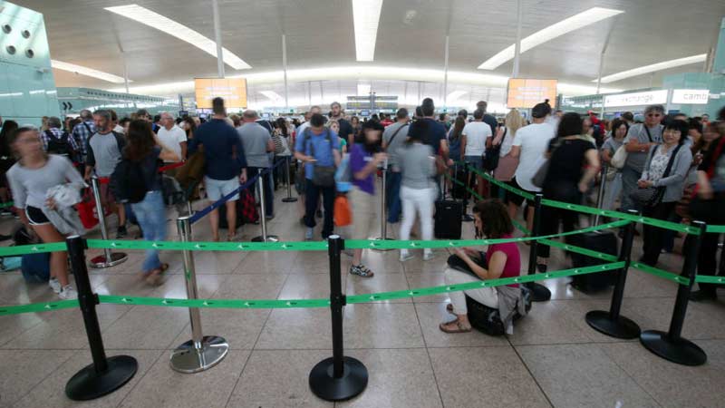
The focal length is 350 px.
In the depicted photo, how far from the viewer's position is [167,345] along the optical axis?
288cm

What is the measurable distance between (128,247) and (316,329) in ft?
5.20

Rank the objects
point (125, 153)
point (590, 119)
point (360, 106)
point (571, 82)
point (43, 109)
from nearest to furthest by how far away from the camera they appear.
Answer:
point (125, 153)
point (590, 119)
point (43, 109)
point (360, 106)
point (571, 82)

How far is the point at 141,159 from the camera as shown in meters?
3.64

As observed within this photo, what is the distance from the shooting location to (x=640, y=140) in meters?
4.80

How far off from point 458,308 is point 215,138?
3.64 m

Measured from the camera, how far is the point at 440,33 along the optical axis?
19.1 m

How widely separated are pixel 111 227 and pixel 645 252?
8170mm

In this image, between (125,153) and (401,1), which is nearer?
(125,153)

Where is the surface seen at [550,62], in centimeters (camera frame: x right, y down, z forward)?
(1360, -1026, 2553)

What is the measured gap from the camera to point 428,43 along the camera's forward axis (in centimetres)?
2183

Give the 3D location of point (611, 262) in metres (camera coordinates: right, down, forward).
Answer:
(2.24, 0.53, 3.17)

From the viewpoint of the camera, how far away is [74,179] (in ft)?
11.5

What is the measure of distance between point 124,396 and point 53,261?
2.24 meters

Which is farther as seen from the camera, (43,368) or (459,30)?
(459,30)

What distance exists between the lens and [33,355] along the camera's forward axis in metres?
2.78

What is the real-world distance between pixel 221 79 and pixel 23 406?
11313 millimetres

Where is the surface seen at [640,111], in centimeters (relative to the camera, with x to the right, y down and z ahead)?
(1381, -457, 1755)

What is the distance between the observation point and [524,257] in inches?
188

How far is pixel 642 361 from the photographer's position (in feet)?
8.60

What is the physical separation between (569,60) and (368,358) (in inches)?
1122

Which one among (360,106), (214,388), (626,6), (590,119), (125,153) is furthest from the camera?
(360,106)

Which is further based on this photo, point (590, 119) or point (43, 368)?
point (590, 119)
